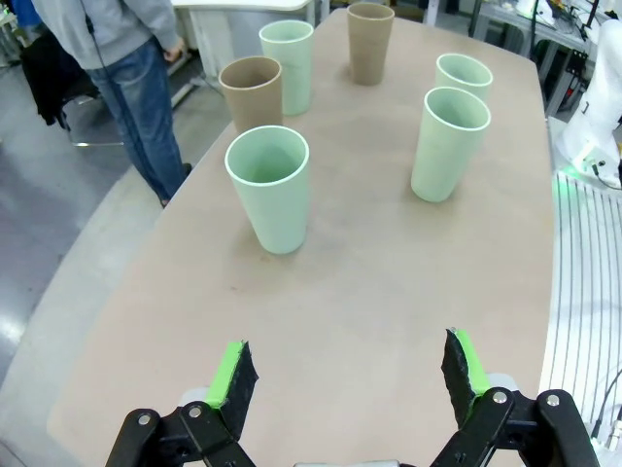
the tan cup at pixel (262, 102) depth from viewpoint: 45.5 cm
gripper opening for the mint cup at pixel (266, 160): 8.2 cm
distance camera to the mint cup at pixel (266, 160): 41.4 cm
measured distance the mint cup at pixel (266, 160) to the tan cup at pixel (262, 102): 10.1 cm
